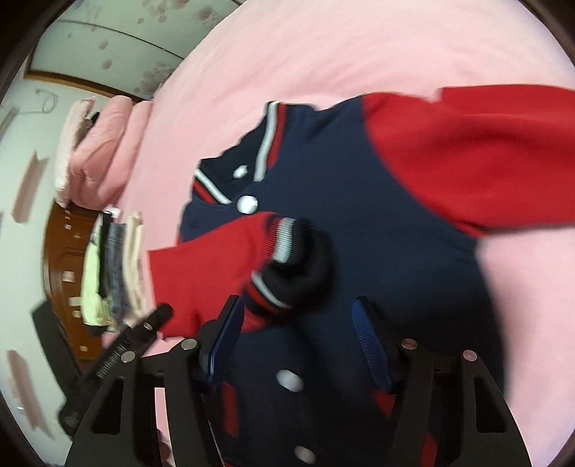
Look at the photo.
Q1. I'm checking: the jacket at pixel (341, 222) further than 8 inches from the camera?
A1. No

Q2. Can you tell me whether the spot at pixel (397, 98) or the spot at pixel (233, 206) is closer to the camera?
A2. The spot at pixel (397, 98)

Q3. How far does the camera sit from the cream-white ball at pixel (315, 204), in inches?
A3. There isn't a cream-white ball in this view.

